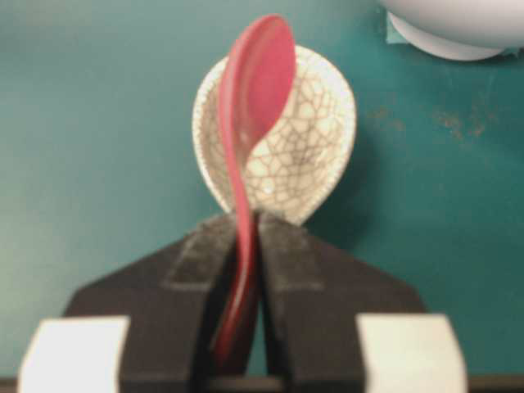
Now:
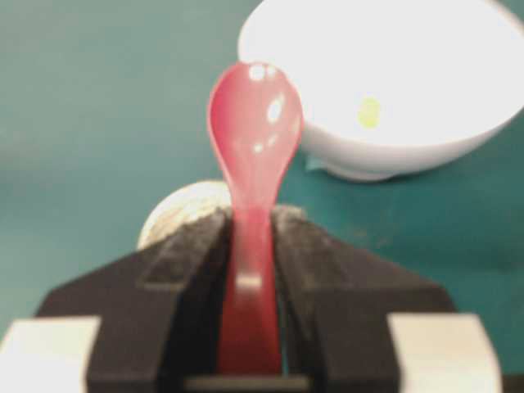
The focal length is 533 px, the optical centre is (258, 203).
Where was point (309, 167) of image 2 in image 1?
[389, 40]
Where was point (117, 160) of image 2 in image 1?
[162, 18]
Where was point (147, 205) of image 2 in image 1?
[198, 72]
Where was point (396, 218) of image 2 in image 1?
[495, 105]
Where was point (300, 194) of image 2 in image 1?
[379, 70]
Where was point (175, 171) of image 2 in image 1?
[230, 35]
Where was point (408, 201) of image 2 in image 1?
[510, 87]
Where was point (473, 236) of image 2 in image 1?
out of view
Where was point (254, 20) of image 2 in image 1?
out of view
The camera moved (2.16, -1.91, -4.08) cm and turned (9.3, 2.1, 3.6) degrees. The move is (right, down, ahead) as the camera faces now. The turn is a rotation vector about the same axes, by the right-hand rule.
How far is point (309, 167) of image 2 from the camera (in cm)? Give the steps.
Same point in image 1: (389, 40)
Lens distortion: small
With the camera's turn undone = (389, 40) rotated by (-9.3, -2.1, -3.6) degrees = (357, 125)
Parallax in x = 357 - 309 = 48 px
Pixels from centre = 357 - 258 = 99 px
Depth = (focal length · move right - pixels from centre · move ahead) / parallax = (533 · 2.16 - 99 · (-4.08)) / 48 = (1151.28 - (-403.92)) / 48 = 1555.2 / 48 = 32.4 cm
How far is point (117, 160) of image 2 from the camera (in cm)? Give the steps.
Same point in image 1: (162, 18)
Lens distortion: small
With the camera's turn undone = (162, 18) rotated by (-9.3, -2.1, -3.6) degrees = (138, 116)
Parallax in y = 116 - 160 = -44 px
Pixels from centre = 116 - 203 = -87 px
Depth = (focal length · move down - pixels from centre · move ahead) / parallax = (533 · (-1.91) - (-87) · (-4.08)) / (-44) = (-1018.03 - 354.96) / (-44) = -1372.99 / (-44) = 31.2 cm
